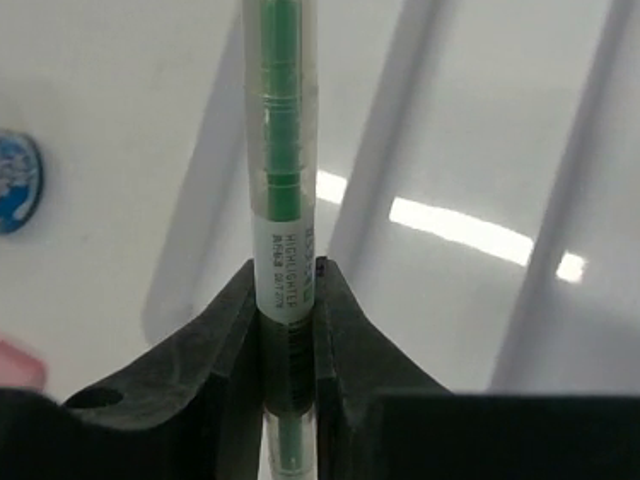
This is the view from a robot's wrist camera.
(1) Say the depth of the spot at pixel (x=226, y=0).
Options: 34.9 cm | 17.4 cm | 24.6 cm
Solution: 34.9 cm
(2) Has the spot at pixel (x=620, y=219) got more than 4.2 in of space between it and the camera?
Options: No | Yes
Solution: Yes
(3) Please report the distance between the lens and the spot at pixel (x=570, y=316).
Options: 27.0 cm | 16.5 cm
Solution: 27.0 cm
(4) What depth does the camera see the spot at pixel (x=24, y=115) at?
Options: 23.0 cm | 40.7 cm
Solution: 40.7 cm
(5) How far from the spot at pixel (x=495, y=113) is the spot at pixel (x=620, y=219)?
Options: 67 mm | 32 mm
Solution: 67 mm
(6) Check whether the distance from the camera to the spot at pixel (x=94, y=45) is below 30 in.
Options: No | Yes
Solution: Yes
